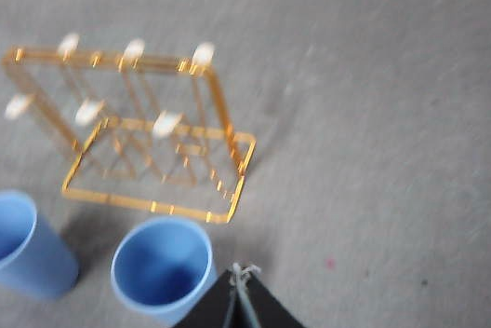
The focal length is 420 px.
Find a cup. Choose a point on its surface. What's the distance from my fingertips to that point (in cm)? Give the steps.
Where the fingertips would meet: pixel (245, 298), depth: about 12.3 cm
Cup: pixel (4, 243), depth: about 43.7 cm
Ahead = object depth - fingertip depth = 43.7 - 12.3 = 31.4 cm
Right of the fingertips: about -24.7 cm
Down from the fingertips: about 1.8 cm
Straight-line distance = sqrt(ahead^2 + right^2 + down^2) = sqrt(31.4^2 + (-24.7)^2 + 1.8^2) = 40.0 cm
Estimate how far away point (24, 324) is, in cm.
44.4
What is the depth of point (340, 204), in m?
0.466
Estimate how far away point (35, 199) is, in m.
0.534
